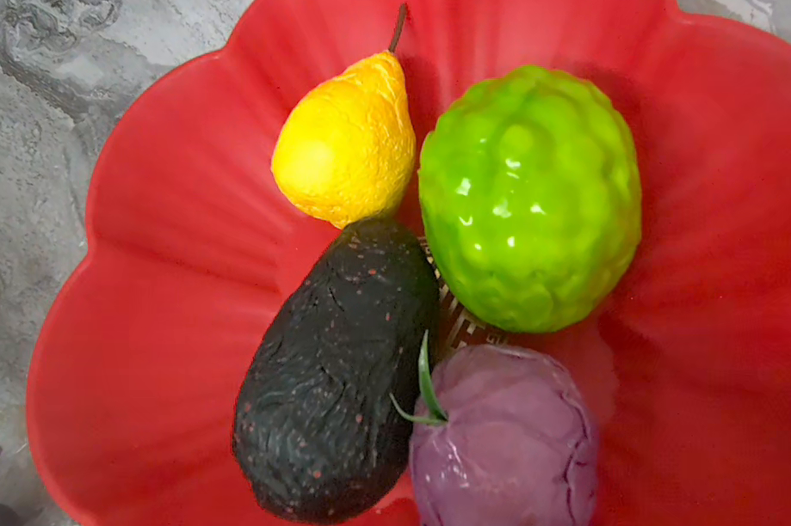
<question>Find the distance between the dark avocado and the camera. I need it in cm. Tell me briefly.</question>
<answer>That's 15.9 cm.</answer>
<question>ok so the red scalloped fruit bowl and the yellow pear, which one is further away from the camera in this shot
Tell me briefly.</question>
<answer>the yellow pear</answer>
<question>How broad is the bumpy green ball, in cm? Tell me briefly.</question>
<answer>I'd estimate 5.9 cm.</answer>
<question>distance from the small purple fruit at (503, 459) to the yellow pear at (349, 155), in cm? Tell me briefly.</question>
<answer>Approximately 10.2 cm.</answer>
